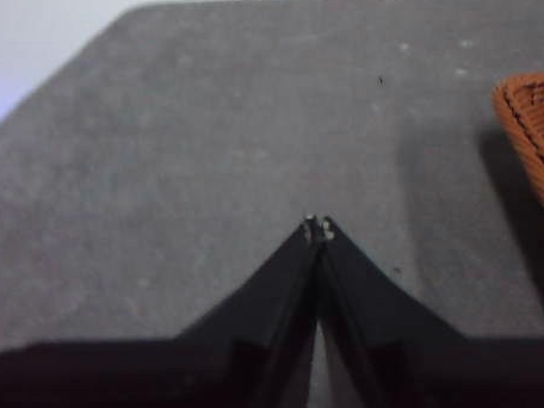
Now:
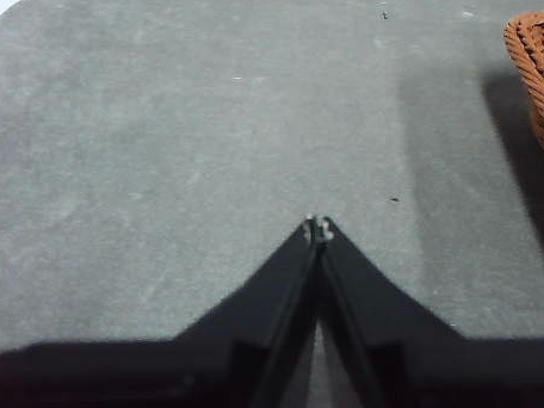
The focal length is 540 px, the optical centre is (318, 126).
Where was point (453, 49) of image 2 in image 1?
[449, 109]
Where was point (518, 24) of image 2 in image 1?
[505, 88]
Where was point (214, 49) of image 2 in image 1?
[217, 126]
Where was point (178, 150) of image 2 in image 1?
[183, 233]
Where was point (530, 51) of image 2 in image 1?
[517, 116]
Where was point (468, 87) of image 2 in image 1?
[465, 148]
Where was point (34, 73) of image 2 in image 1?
[45, 163]
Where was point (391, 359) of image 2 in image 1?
on the gripper
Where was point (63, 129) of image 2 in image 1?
[73, 218]
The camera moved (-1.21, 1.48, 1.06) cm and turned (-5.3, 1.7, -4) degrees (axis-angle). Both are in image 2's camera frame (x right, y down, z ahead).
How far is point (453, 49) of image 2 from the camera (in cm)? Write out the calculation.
Same point in image 1: (449, 109)
Lens distortion: small
Without the rotation = (449, 109) rotated by (5.3, -1.7, 4) degrees = (436, 68)
Parallax in y = 68 - 49 = 19 px
Pixels from centre = 68 - 126 = -58 px
Depth = (focal length * move down - pixels from centre * move ahead) / parallax = (540 * 1.48 - (-58) * 1.06) / 19 = (799.2 - (-61.48)) / 19 = 860.68 / 19 = 45.3 cm
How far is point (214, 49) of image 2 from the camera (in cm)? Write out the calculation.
Same point in image 1: (217, 126)
Lens distortion: small
Without the rotation = (217, 126) rotated by (5.3, -1.7, 4) degrees = (202, 68)
Parallax in y = 68 - 49 = 19 px
Pixels from centre = 68 - 126 = -58 px
Depth = (focal length * move down - pixels from centre * move ahead) / parallax = (540 * 1.48 - (-58) * 1.06) / 19 = (799.2 - (-61.48)) / 19 = 860.68 / 19 = 45.3 cm
